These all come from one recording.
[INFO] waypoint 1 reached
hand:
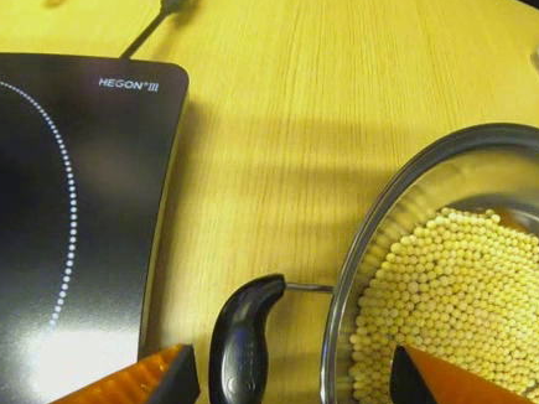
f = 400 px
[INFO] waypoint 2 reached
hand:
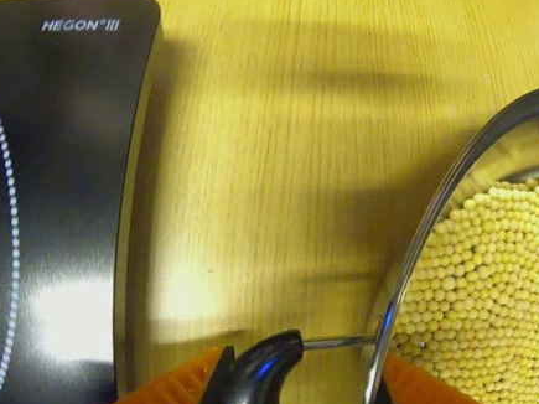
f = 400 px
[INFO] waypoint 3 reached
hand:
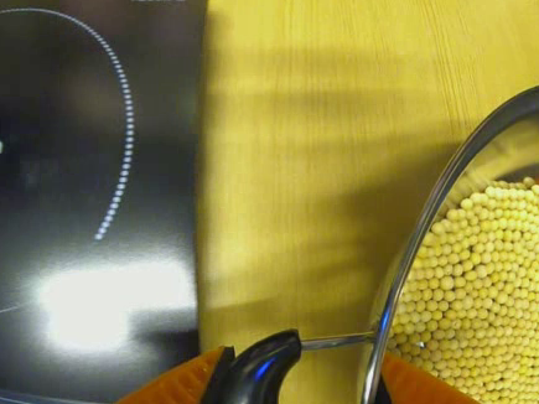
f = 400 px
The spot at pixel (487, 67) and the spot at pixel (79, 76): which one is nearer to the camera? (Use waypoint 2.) The spot at pixel (79, 76) sits closer.
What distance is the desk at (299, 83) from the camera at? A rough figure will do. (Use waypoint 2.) It's 19 centimetres away.
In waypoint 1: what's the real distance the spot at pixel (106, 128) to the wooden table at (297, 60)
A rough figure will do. Approximately 16 centimetres.
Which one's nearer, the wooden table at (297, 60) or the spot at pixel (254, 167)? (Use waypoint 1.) The spot at pixel (254, 167) is nearer the lens.
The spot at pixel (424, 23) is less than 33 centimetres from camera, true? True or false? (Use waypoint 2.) true
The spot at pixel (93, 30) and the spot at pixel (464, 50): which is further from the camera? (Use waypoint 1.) I think the spot at pixel (464, 50).
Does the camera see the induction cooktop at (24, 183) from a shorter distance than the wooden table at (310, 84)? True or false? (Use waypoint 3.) true
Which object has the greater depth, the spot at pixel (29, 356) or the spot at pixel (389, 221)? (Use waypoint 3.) That would be the spot at pixel (389, 221).
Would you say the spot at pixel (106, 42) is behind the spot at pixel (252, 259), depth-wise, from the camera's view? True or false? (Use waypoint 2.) false
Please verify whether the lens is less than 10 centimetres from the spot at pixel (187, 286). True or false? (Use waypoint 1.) false
